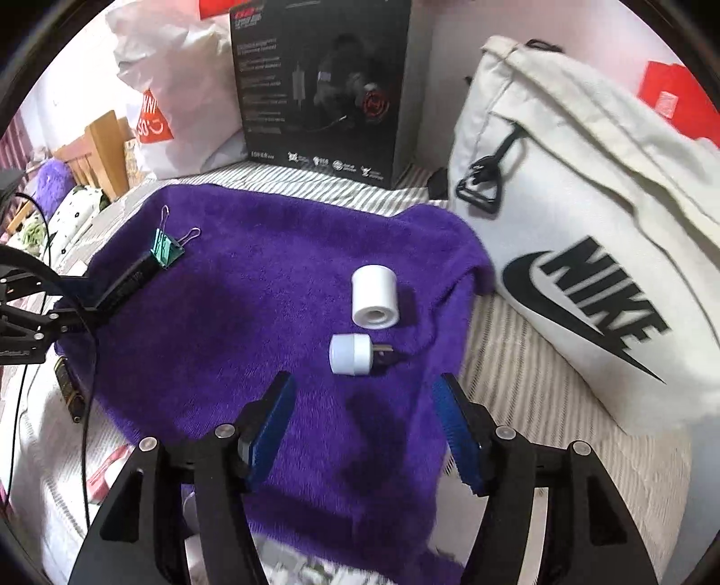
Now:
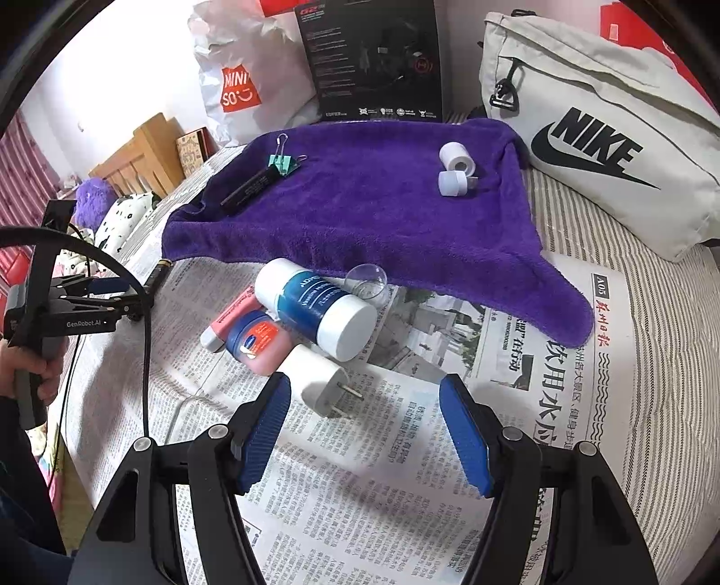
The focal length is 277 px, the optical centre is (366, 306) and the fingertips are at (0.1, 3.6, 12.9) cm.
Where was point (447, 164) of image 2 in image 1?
[356, 310]
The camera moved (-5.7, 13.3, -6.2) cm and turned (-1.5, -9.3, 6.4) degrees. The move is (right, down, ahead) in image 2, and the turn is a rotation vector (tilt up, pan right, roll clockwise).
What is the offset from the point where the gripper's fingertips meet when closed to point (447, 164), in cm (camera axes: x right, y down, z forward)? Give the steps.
Match in image 1: (356, 310)
Lens distortion: too large to triangulate
Depth ≈ 22.9 cm
Right of the camera ≈ 7.7 cm
Down from the camera ≈ -13.4 cm
From the fingertips = (right, down, depth) - fingertips = (7.7, -13.4, 22.9) - (0.1, 3.6, 12.9) = (7.6, -17.0, 10.0) cm
Between the fingers? no
